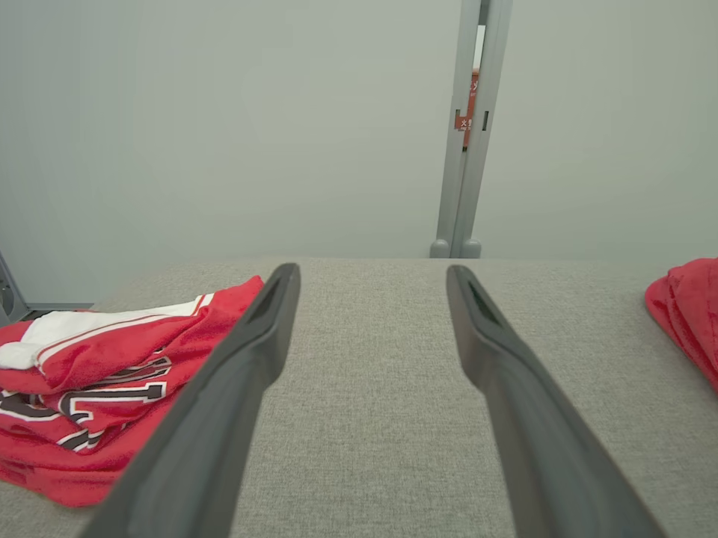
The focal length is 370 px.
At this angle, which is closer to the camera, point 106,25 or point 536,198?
point 106,25

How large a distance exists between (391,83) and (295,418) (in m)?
0.57

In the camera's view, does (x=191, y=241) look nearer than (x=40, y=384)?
No

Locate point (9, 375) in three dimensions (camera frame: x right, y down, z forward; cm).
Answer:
(-22.0, 6.7, 22.1)

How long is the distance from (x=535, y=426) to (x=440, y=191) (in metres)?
0.69

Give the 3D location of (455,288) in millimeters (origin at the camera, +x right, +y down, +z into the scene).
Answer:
(26, 5, 99)

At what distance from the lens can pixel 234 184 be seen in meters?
0.70

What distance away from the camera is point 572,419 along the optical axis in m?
0.06

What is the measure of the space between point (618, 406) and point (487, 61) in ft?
1.89

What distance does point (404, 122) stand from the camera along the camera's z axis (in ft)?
2.12

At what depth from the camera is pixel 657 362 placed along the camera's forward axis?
0.907 feet

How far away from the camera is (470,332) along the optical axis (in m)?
0.09

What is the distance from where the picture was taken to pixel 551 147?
66.9 centimetres

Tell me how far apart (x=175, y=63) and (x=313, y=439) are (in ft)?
2.12

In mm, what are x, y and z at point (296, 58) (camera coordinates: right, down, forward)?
(-104, -353, 594)

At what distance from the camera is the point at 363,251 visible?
768mm

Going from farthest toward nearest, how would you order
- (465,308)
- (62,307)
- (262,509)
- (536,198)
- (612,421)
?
1. (62,307)
2. (536,198)
3. (612,421)
4. (262,509)
5. (465,308)

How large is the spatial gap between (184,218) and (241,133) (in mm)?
217

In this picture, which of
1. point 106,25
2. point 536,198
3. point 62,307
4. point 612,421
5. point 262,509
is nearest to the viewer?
point 262,509

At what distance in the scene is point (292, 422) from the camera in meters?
0.23

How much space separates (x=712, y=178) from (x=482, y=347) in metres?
0.94

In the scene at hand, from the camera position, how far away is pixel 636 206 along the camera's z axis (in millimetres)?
724
